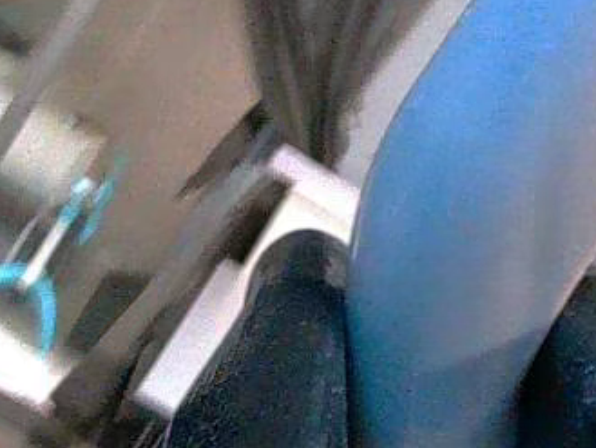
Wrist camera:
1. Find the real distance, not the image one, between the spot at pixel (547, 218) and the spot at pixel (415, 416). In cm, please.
Approximately 2.5cm.
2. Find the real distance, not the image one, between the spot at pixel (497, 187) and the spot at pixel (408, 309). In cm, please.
Approximately 1.5cm.
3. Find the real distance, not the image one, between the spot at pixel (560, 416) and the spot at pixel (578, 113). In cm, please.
Approximately 2.6cm.
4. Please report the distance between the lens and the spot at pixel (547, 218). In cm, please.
6.4cm.
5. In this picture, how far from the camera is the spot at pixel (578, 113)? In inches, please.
Its depth is about 2.4in.
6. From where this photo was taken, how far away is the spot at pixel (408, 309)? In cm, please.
It's about 6.9cm away.
